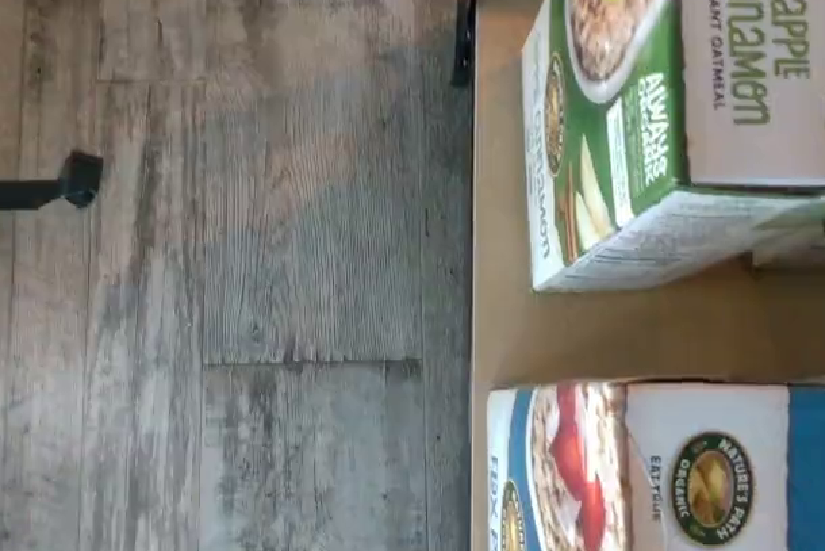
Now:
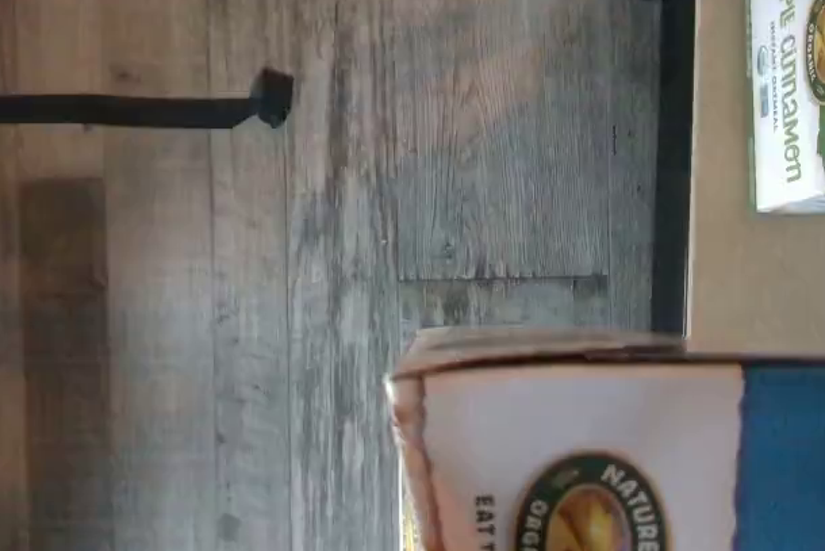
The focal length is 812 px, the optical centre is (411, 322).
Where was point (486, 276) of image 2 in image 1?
[295, 360]
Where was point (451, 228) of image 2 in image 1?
[259, 310]
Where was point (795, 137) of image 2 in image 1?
[544, 211]
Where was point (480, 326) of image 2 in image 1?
[288, 412]
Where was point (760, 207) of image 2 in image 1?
[535, 286]
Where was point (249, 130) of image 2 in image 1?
[55, 211]
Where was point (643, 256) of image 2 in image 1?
[457, 340]
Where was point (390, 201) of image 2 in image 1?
[197, 282]
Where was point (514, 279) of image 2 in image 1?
[324, 363]
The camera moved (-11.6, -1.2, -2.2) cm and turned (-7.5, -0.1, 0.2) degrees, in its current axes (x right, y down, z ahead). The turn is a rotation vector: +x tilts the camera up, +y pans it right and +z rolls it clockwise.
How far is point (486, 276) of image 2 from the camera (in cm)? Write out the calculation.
In image 1: (295, 360)
Lens distortion: small
Corrected for the turn = (295, 360) rotated by (7.5, 0.1, -0.2) degrees = (296, 254)
Disparity in x = 296 - 486 = -190 px
Pixels from centre = 296 - 411 = -115 px
Depth = (focal length * move right - pixels from centre * move ahead) / disparity = (812 * (-11.6) - (-115) * (-2.2)) / (-190) = (-9419.2 - 253) / (-190) = -9672.2 / (-190) = 50.9 cm
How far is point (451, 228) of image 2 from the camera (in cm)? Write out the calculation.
In image 1: (259, 310)
Lens distortion: small
Corrected for the turn = (259, 310) rotated by (7.5, 0.1, -0.2) degrees = (259, 203)
Disparity in x = 259 - 451 = -192 px
Pixels from centre = 259 - 411 = -152 px
Depth = (focal length * move right - pixels from centre * move ahead) / disparity = (812 * (-11.6) - (-152) * (-2.2)) / (-192) = (-9419.2 - 334.4) / (-192) = -9753.6 / (-192) = 50.8 cm
